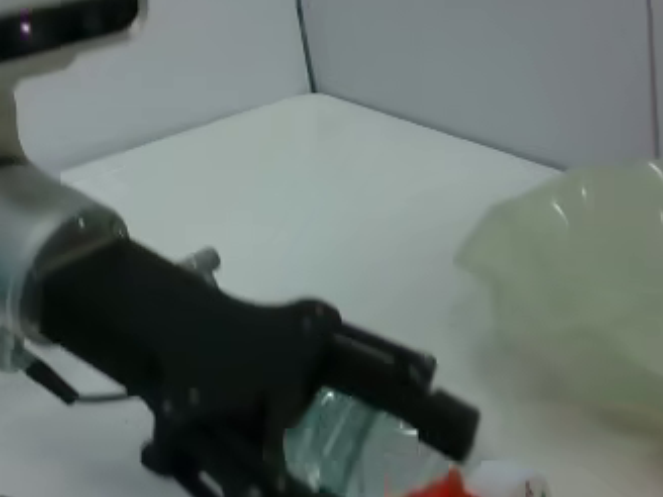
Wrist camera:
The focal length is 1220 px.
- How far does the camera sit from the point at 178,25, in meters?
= 0.976
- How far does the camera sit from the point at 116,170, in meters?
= 0.942
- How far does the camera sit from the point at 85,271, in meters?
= 0.422
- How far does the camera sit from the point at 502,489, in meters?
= 0.419
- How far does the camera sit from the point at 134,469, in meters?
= 0.545
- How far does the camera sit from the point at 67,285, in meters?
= 0.420
